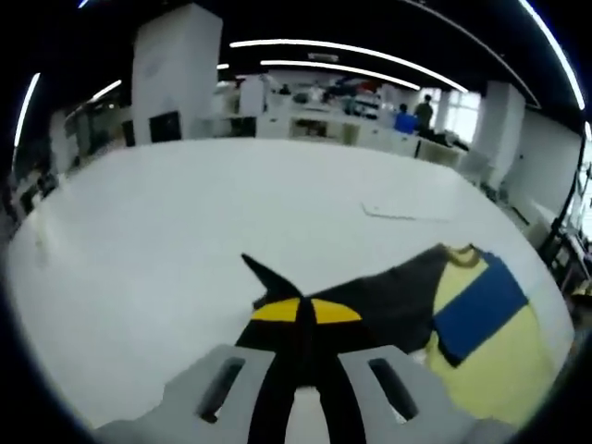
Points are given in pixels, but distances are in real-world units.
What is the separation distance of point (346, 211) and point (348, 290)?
21.3 centimetres

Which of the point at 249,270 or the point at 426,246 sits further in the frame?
the point at 426,246

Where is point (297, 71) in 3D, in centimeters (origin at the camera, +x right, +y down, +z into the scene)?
(-18.9, -457.0, 494.9)

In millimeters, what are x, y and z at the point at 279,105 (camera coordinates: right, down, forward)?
(-263, -1243, 1939)

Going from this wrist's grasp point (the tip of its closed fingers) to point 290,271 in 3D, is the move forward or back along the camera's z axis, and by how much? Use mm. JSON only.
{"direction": "forward", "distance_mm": 145}

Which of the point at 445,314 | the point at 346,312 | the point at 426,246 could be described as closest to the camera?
the point at 346,312

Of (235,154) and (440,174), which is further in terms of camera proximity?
(440,174)

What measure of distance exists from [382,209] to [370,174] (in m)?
0.229

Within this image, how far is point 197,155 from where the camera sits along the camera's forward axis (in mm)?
674

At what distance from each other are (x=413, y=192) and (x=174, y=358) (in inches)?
25.91

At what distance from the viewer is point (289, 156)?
0.686 m

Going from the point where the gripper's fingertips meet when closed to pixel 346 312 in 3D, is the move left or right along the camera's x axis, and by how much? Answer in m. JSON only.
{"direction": "right", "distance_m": 0.024}

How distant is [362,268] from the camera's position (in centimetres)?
28.2

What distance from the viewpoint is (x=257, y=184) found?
1.593ft

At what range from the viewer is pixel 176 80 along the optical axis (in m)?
1.562

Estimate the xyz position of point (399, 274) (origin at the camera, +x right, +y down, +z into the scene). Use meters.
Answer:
(0.148, 0.088, 0.270)

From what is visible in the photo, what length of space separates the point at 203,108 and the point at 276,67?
419.9cm

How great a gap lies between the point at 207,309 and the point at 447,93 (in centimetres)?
669.8

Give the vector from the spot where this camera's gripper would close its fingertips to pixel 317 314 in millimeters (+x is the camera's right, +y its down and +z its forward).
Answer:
(10, -3, -36)

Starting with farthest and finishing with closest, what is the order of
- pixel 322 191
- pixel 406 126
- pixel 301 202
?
1. pixel 406 126
2. pixel 322 191
3. pixel 301 202

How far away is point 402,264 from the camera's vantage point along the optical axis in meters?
0.289

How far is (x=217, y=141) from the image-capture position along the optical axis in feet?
2.781

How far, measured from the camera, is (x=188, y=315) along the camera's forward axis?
0.188 metres

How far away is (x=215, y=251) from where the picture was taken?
11.25 inches

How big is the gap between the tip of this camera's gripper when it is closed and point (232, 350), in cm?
7.1

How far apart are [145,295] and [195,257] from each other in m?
0.104

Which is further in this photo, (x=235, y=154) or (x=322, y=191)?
(x=235, y=154)
